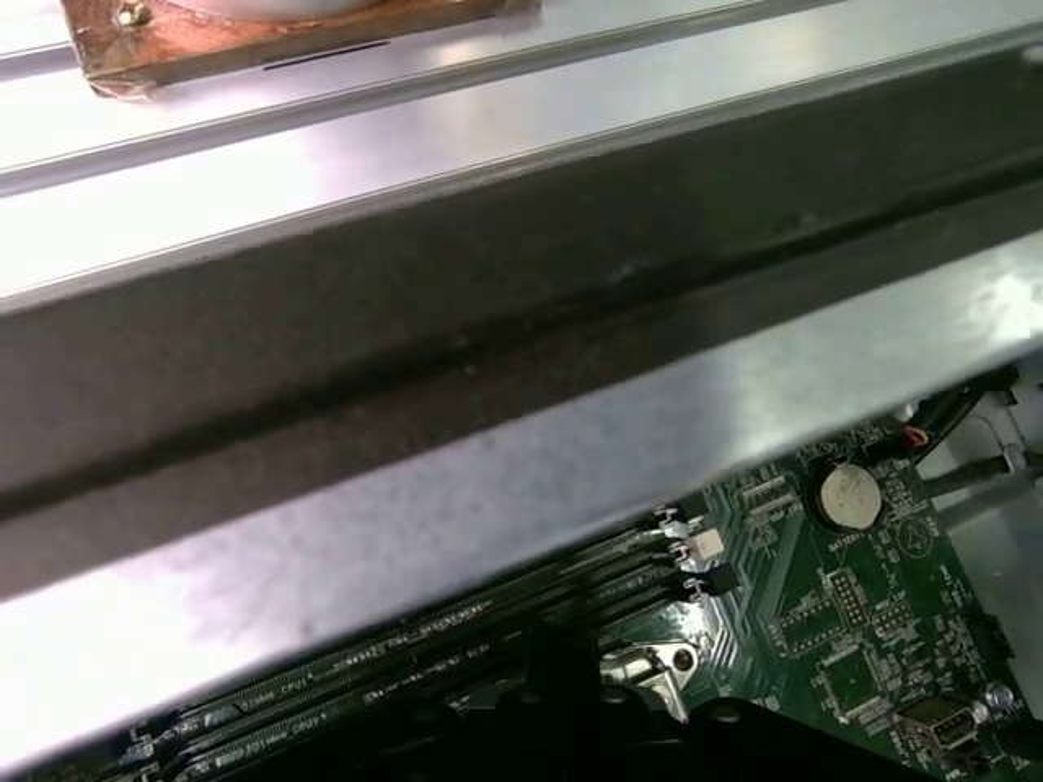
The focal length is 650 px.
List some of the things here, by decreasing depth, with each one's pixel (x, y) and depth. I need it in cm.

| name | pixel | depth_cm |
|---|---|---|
| black cable | [973, 473] | 22.4 |
| copper plate | [123, 48] | 20.2 |
| silver metal bar | [106, 193] | 19.9 |
| green circuit board | [830, 631] | 18.8 |
| black memory slot | [634, 592] | 17.8 |
| silver metal bracket | [665, 668] | 17.4 |
| silver metal bar | [82, 657] | 2.6 |

